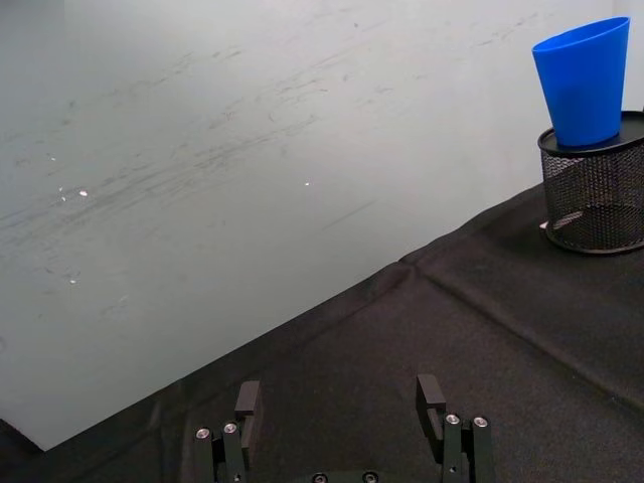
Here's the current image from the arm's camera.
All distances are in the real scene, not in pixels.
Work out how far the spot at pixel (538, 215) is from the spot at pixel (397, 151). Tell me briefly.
360mm or so.
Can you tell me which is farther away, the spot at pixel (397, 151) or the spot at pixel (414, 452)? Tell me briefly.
The spot at pixel (397, 151), by depth.
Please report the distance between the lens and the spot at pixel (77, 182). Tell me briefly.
Somewhere near 578mm.
